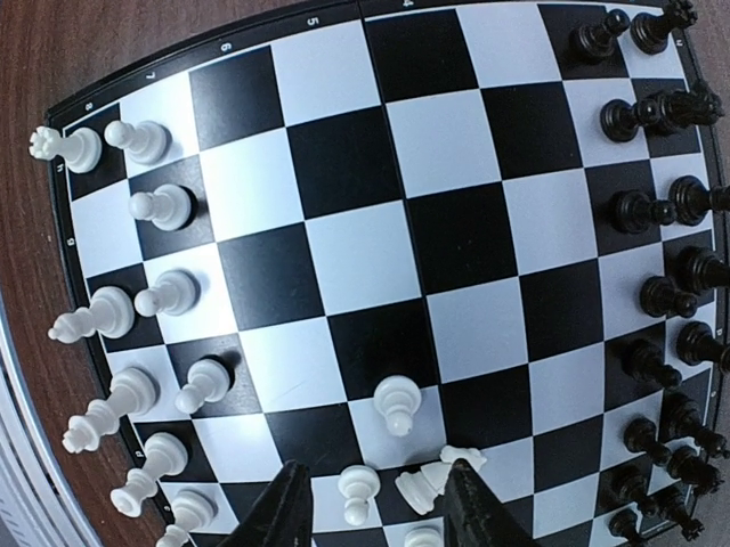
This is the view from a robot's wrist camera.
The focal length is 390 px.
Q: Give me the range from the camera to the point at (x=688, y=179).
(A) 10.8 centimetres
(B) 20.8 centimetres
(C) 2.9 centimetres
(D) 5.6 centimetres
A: (A)
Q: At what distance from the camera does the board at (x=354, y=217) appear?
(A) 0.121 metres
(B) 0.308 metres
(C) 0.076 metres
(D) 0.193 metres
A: (A)
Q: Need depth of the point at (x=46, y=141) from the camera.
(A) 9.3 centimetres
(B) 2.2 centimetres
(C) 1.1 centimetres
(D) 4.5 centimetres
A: (A)
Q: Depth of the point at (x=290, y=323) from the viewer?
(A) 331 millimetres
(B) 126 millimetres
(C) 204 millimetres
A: (B)
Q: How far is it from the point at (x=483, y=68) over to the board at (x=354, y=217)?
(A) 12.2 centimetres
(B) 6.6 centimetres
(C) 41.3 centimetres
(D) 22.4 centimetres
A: (B)
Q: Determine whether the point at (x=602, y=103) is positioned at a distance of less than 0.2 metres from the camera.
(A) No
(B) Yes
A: (B)
